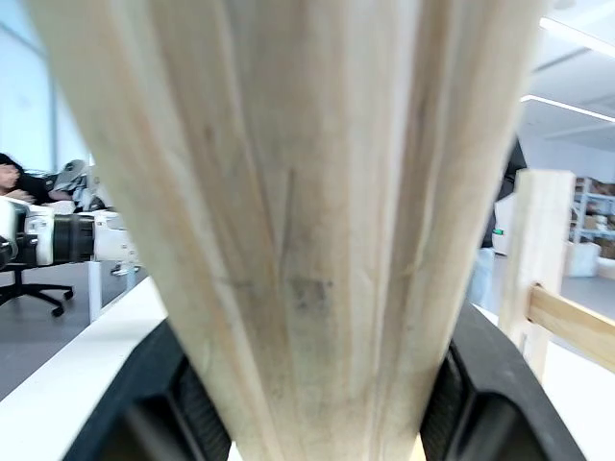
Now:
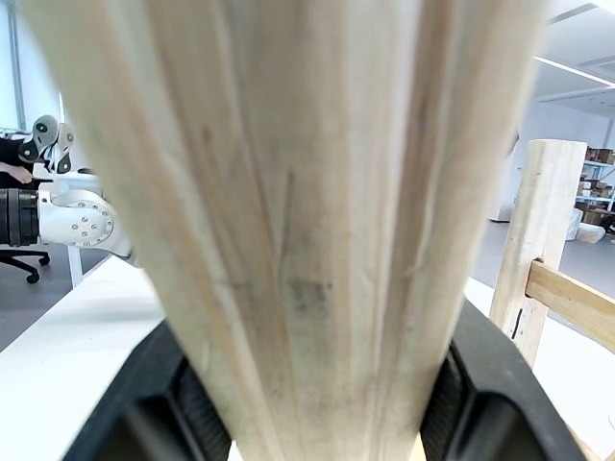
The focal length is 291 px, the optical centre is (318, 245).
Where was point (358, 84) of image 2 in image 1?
moved
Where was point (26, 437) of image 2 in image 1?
[61, 443]
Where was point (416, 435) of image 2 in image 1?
on the gripper
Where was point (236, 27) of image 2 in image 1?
moved
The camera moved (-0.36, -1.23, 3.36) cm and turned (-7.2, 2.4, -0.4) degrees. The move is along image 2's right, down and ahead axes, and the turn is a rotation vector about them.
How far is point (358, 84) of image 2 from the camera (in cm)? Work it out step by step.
Same point in image 1: it moved, so can't triangulate
Depth ≈ 3.5 cm
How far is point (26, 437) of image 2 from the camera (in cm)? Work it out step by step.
Same point in image 1: (61, 443)
Lens distortion: too large to triangulate
Depth ≈ 21.1 cm
